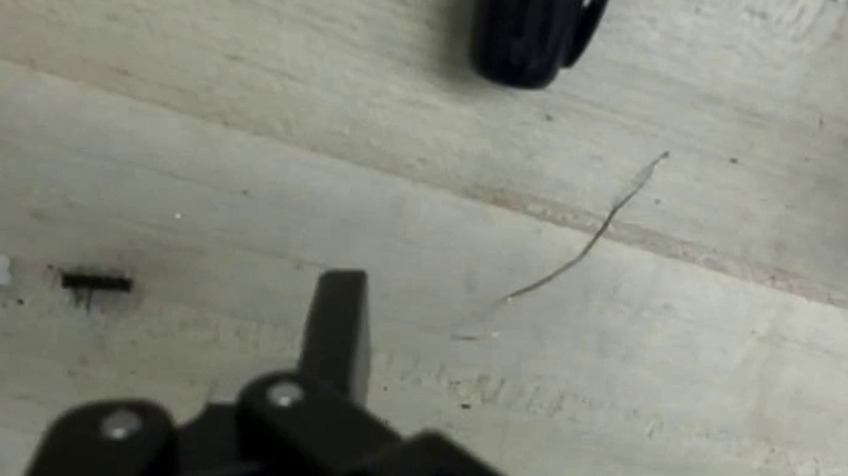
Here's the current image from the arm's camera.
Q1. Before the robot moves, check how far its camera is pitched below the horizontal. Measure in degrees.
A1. 61

